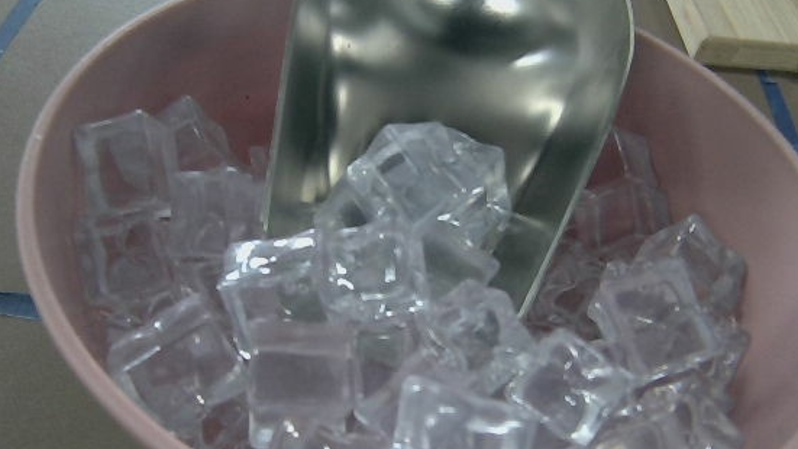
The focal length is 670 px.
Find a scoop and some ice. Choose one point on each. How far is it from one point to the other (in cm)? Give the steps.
Scoop: at (478, 21), depth ~ 21.2 cm
Ice: at (126, 155), depth ~ 18.7 cm
Offset in the image plane ~ 11.1 cm
Depth offset = 21.2 - 18.7 = 2.5 cm
Straight-line distance = sqrt(offset in the image plane**2 + depth offset**2) = sqrt(11.1**2 + 2.5**2) = 11.4 cm
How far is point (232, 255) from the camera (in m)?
0.172
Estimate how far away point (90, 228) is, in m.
0.178
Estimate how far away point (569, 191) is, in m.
0.203
